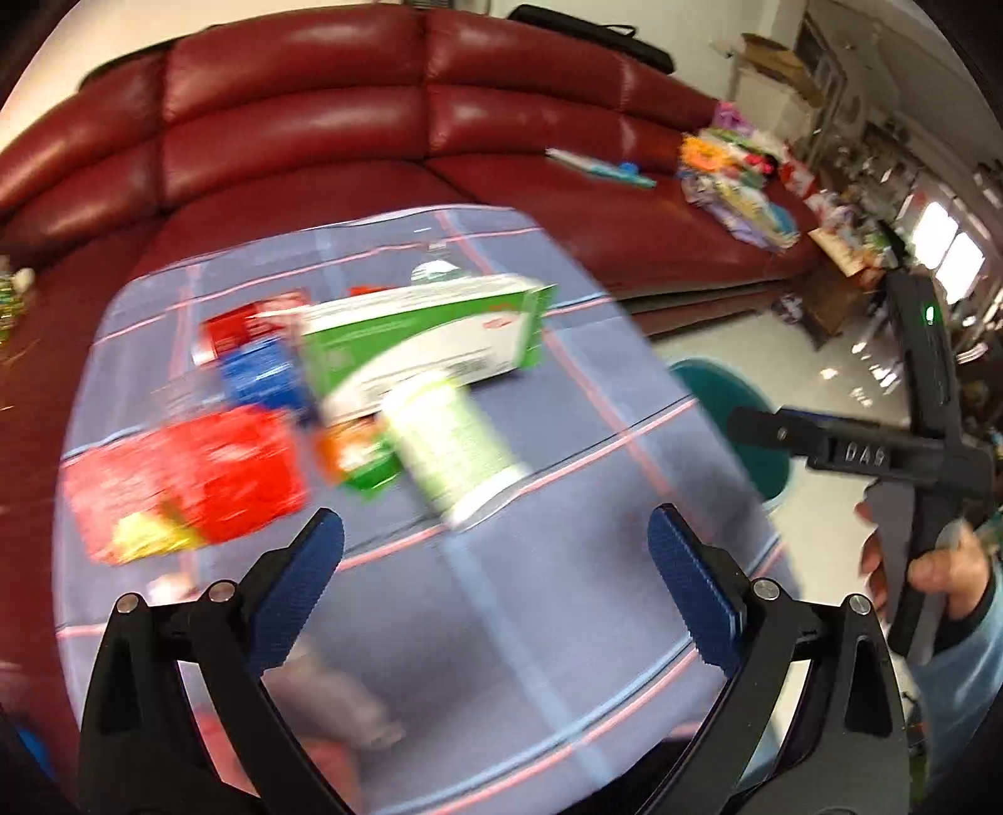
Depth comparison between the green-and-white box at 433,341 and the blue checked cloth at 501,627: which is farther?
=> the green-and-white box
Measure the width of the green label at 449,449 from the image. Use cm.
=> 5.7 centimeters
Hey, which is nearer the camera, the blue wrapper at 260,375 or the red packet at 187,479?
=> the red packet
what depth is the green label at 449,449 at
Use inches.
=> 8.3 inches
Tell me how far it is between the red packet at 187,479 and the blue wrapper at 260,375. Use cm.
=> 7.7 centimeters
